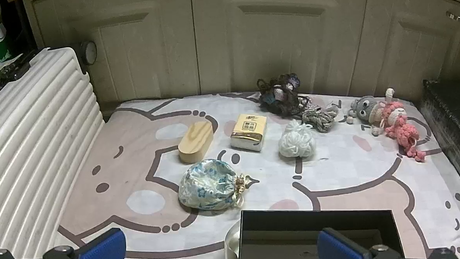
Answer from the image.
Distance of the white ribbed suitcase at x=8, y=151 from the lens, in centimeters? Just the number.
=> 33.0
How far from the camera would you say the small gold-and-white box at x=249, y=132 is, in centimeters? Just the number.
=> 52.5
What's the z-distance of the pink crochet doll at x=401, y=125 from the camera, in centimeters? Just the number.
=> 47.4
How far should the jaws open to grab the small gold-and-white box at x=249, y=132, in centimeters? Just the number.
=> 6.0
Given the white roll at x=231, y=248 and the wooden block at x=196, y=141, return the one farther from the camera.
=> wooden block
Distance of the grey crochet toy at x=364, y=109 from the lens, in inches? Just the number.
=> 21.3
